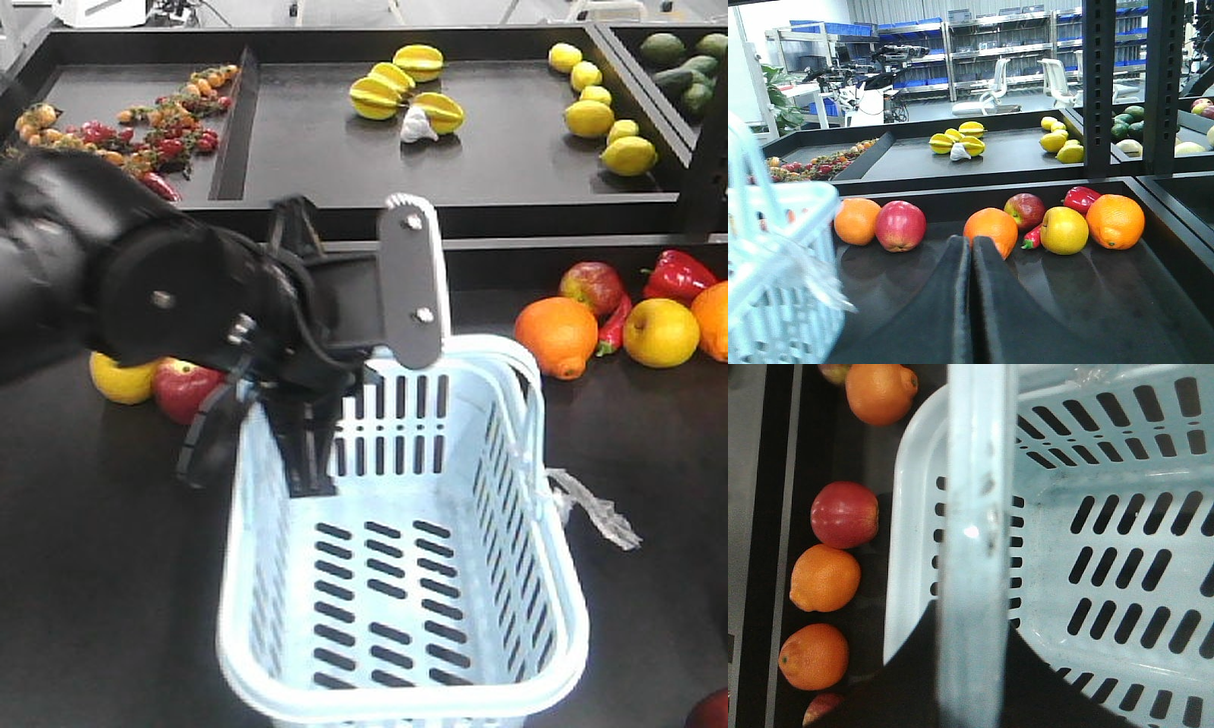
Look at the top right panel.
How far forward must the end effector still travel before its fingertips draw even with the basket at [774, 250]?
roughly 6.4 inches
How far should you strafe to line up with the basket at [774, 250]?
6.3 inches left
